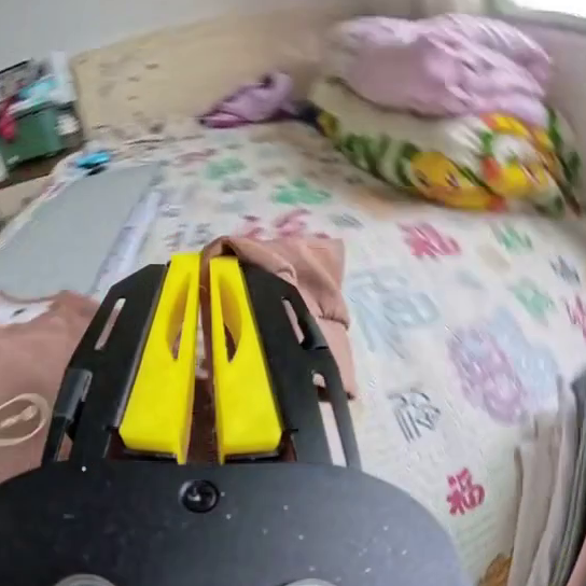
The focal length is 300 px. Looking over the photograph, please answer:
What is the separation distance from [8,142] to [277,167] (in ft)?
5.23

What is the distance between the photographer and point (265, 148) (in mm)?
1028

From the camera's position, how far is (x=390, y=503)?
52 mm

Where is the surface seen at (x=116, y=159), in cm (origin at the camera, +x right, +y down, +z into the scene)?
(-74.4, -58.2, 108.1)

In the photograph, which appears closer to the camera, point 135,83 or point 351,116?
point 351,116

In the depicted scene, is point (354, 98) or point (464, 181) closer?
point (464, 181)

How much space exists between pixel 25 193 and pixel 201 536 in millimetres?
1779

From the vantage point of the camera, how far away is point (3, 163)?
1.11 meters

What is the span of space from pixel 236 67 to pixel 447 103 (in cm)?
131.1

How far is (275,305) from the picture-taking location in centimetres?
9.5

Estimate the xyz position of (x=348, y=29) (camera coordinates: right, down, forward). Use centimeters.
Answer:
(26.3, -89.7, 83.7)

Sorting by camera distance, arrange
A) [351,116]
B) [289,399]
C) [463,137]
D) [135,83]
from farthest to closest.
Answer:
[135,83] → [351,116] → [463,137] → [289,399]

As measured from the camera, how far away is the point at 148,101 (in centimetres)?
132.5

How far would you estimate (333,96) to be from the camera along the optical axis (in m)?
1.05

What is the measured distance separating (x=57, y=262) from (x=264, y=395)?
2.183ft

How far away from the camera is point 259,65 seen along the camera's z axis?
137.6 centimetres

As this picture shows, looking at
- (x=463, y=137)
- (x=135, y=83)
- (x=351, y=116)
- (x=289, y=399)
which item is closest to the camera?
(x=289, y=399)

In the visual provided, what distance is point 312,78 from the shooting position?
1.47 metres

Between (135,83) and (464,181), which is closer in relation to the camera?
(464,181)

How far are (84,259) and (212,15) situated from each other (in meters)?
1.60

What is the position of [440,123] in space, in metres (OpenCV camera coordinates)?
(0.347, -0.353, 0.587)

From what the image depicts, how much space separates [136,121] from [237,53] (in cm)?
68.3

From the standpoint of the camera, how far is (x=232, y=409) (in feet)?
0.22
